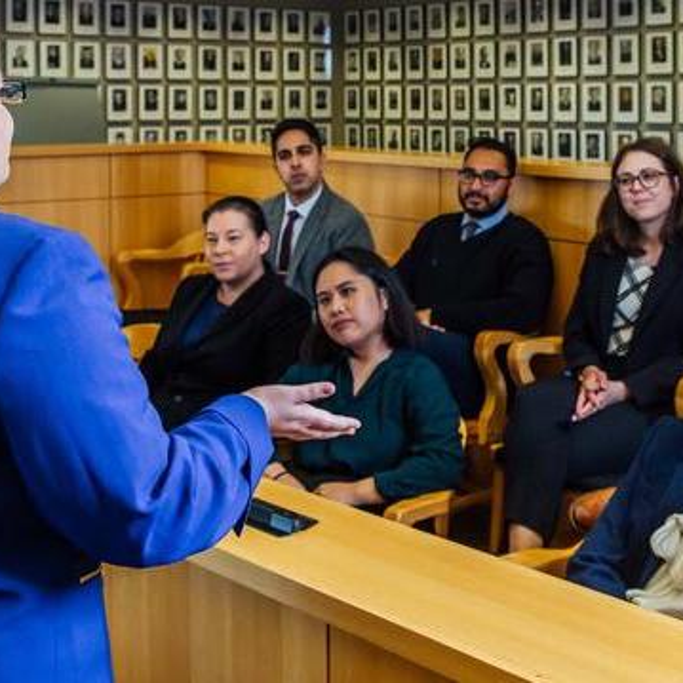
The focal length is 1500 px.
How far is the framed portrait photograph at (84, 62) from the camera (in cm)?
1048.4
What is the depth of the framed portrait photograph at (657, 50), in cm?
903.5
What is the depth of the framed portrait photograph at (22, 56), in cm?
1013.3
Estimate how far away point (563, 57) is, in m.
9.797
